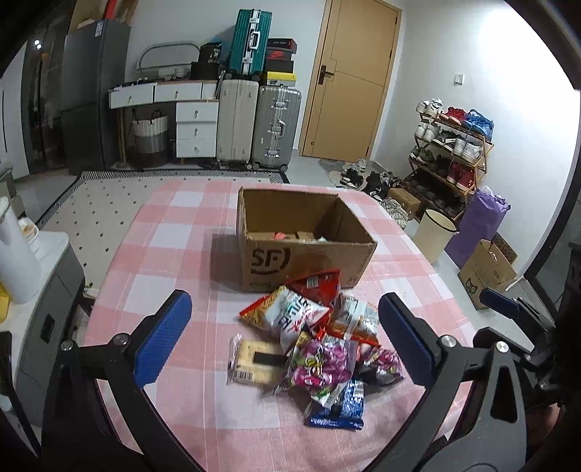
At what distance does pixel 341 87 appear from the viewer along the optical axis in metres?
2.142

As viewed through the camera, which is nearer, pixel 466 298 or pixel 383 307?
pixel 383 307

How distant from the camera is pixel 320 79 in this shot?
204.8cm

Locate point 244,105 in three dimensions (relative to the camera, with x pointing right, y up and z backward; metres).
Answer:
(-0.338, 1.042, -1.642)

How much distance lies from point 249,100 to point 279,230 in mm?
1582

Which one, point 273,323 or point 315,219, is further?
point 315,219

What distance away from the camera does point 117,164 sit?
1.625 meters

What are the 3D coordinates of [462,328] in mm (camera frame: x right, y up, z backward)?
(381, -209, -343)

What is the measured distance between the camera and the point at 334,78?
207.0 cm

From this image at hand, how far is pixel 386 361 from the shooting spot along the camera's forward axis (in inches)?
9.43

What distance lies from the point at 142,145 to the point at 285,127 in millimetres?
1275

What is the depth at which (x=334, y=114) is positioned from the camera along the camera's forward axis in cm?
233.9

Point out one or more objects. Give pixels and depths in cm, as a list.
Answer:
- pink checked tablecloth (174, 254): 40.1 cm

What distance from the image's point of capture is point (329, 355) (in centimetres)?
23.2

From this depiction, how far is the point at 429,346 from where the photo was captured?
62mm

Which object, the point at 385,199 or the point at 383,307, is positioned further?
the point at 385,199

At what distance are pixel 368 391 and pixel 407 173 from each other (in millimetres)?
2501

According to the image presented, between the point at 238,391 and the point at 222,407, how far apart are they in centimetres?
3.2
